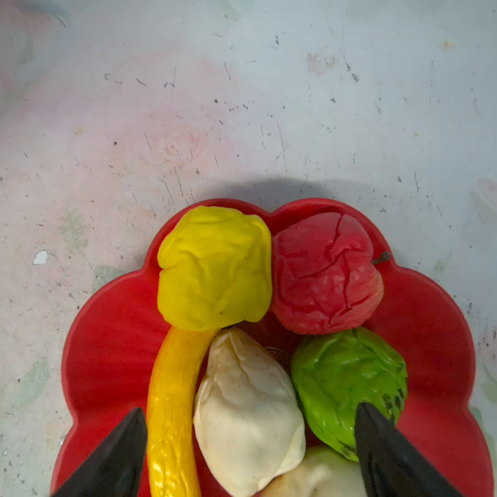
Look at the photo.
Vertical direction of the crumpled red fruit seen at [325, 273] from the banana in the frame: up
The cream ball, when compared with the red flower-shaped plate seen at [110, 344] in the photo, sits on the right.
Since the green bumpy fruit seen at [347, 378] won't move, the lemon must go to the right in the image to meet it.
